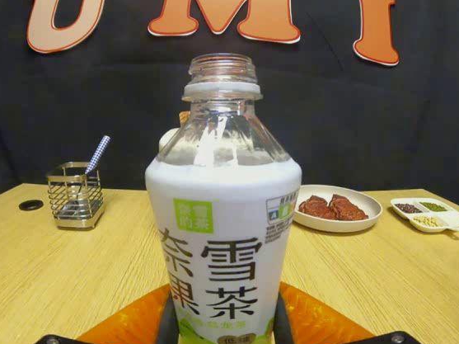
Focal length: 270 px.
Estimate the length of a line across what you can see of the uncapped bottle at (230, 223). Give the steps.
Physical span: about 4.6 cm
Opposite edges: (160, 237), (293, 211)
Span in the image = sqrt((293 - 160)^2 + (237 - 211)^2) = 136 px
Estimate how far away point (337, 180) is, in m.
0.641
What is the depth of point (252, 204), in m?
0.078
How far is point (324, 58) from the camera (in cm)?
54.9
